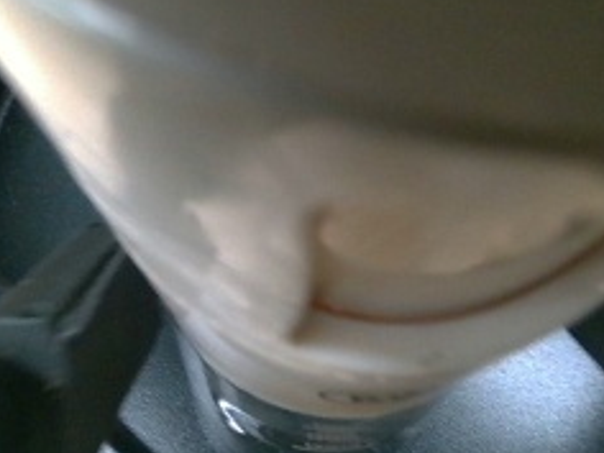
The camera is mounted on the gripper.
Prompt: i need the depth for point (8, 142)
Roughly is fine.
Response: 190 mm

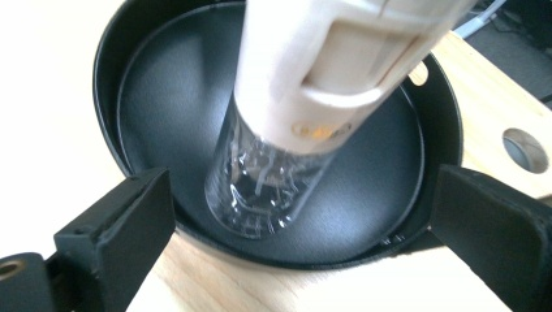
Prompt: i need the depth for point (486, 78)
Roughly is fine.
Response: 323 mm

